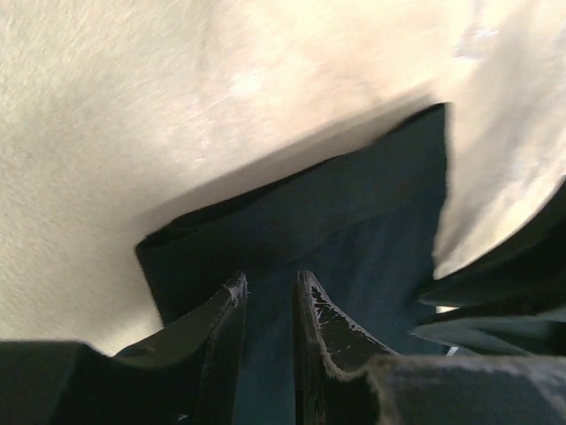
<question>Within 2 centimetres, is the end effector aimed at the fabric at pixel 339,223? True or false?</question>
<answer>false</answer>
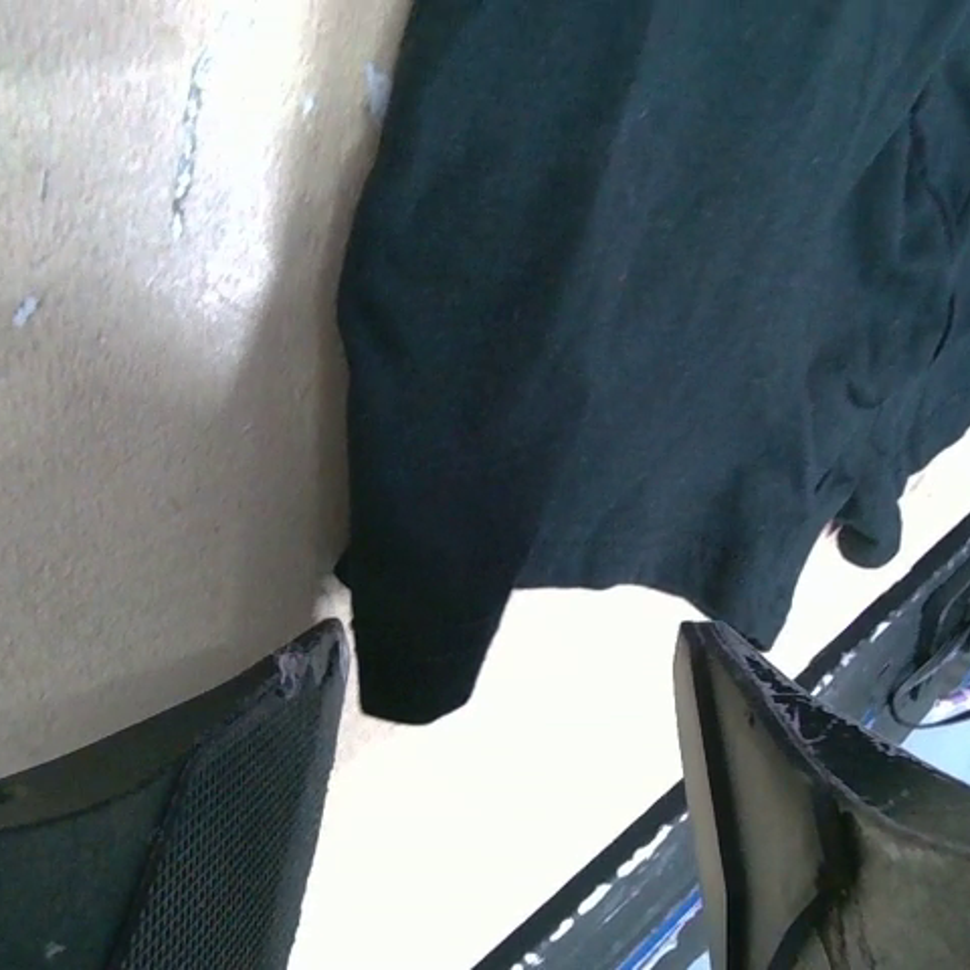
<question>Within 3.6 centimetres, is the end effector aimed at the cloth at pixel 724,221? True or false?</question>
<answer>false</answer>
